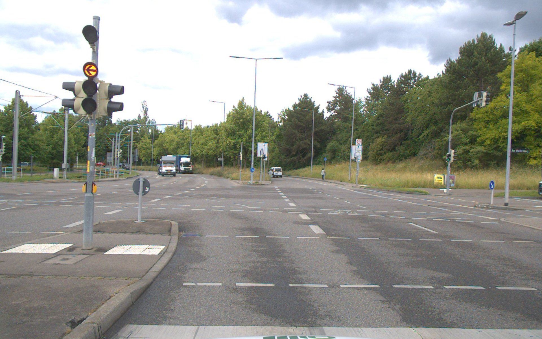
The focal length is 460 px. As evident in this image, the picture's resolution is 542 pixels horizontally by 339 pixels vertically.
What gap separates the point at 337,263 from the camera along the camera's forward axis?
7.35 m

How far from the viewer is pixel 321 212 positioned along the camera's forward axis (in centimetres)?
1617

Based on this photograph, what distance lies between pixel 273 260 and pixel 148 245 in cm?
250

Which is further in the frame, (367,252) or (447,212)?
(447,212)

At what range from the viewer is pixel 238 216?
13986 millimetres

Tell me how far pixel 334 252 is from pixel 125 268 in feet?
12.3

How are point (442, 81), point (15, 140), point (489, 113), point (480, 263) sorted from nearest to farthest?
1. point (480, 263)
2. point (489, 113)
3. point (442, 81)
4. point (15, 140)

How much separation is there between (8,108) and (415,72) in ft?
203

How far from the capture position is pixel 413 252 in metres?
8.54

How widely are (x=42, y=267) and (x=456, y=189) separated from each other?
115ft

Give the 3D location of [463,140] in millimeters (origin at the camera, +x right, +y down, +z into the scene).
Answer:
(20147, -2702, 48951)

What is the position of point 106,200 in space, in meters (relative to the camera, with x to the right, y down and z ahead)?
(-7.24, 1.41, 19.59)

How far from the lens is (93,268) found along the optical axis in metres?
6.62

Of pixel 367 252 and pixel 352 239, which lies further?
pixel 352 239

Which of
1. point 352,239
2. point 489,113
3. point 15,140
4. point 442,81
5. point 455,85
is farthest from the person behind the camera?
point 15,140

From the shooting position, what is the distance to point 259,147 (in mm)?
53283

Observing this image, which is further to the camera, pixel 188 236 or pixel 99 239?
pixel 188 236

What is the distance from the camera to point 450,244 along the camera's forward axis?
9536 mm

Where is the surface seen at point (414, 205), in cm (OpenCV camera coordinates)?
(631, 168, 2069)

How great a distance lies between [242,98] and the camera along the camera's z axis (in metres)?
63.6

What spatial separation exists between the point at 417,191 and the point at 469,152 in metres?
17.2

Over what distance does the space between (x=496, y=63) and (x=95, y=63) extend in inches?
2107

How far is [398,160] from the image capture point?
6771 centimetres
